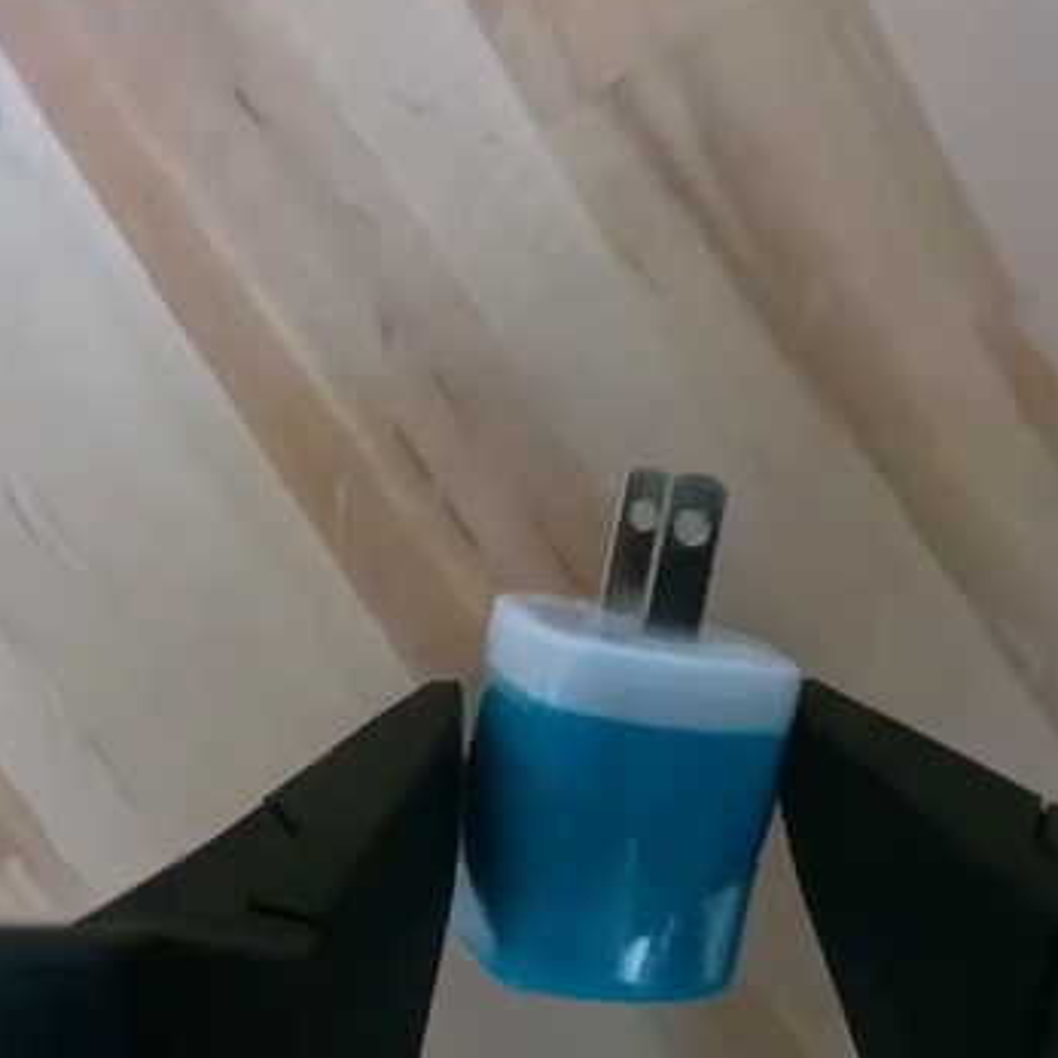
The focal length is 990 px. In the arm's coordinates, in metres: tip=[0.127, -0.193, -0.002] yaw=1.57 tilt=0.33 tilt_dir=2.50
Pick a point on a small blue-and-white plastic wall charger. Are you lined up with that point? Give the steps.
Small blue-and-white plastic wall charger: pixel (620, 791)
Where the gripper would land: (627, 715)
Gap right in the picture ~ -0.006 m
Gap up in the picture ~ -0.001 m
Picture right, in the arm's axes = (cos(yaw), sin(yaw)) = (cos(1.57), sin(1.57)) = (0.001, 1.000)
Picture up, in the arm's axes = (-sin(yaw), cos(yaw)) = (-1.000, 0.001)
Move = gap right * picture right + gap up * picture up = -0.006 * (0.001, 1.000) + (-0.001) * (-1.000, 0.001) = (0.001, -0.006) m
Goal = tip + move = (0.127, -0.193) + (0.001, -0.006) = (0.128, -0.199) m
Length of the move = sqrt(0.001**2 + (-0.006)**2) = 0.006 m
Lined up (within 0.02 m)? 0.006 < 0.02, so yes
